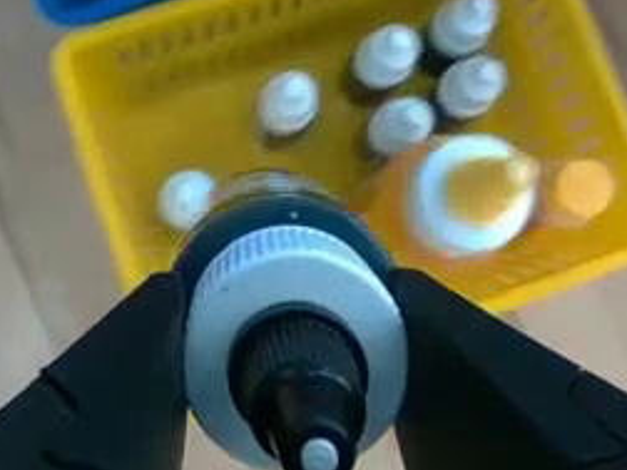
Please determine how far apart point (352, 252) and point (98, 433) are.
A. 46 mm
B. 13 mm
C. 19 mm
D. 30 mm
A

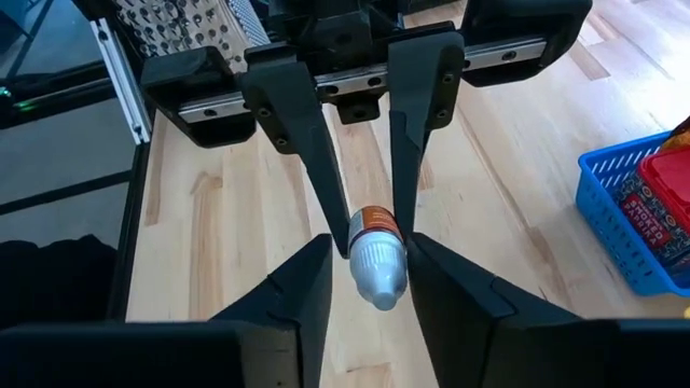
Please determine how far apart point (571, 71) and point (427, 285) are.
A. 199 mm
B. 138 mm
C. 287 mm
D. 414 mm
D

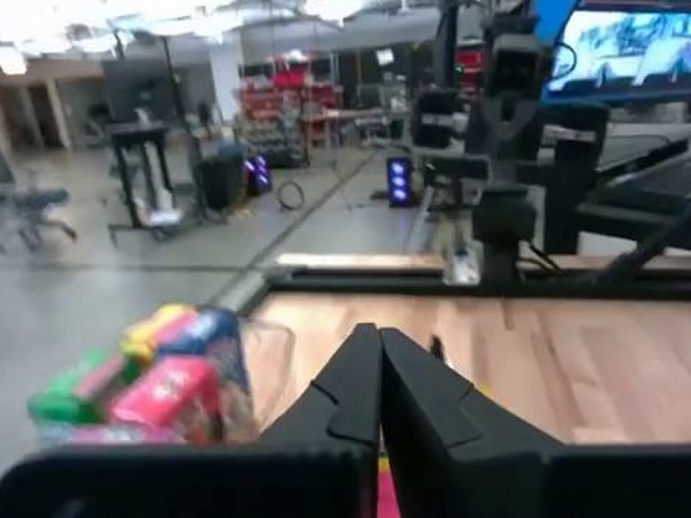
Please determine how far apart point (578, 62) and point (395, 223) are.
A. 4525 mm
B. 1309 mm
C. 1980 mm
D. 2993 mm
D

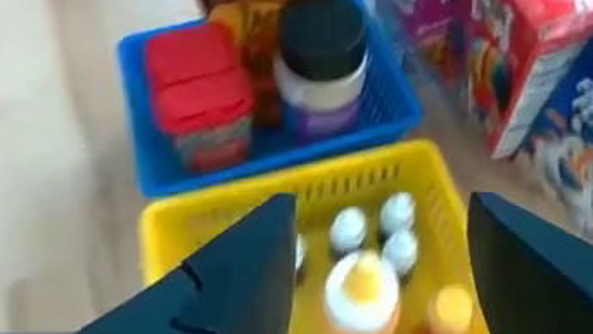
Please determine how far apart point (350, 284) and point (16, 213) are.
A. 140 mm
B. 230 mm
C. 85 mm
B

